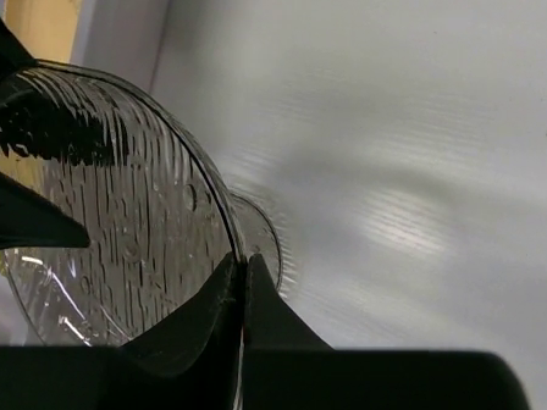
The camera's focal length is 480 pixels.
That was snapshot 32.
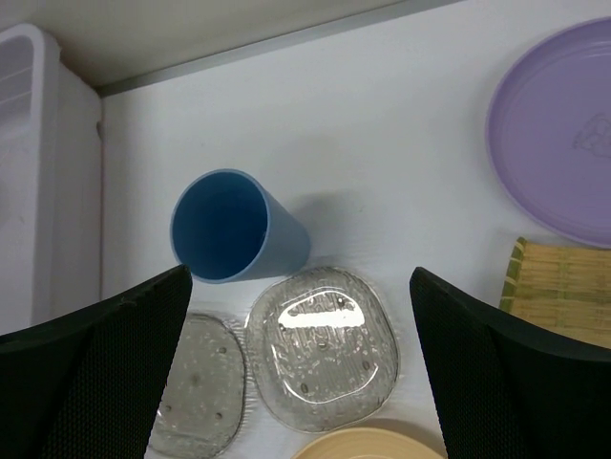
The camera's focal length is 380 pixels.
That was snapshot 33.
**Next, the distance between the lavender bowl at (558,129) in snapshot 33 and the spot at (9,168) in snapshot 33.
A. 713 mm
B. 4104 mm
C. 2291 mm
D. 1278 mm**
A. 713 mm

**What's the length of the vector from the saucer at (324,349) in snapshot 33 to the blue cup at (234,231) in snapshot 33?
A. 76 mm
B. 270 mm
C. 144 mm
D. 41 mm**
C. 144 mm

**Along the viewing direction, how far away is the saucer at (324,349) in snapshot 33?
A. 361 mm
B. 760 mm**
A. 361 mm

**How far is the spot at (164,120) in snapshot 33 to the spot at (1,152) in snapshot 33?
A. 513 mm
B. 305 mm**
B. 305 mm

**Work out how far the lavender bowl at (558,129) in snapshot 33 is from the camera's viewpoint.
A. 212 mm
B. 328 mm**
B. 328 mm

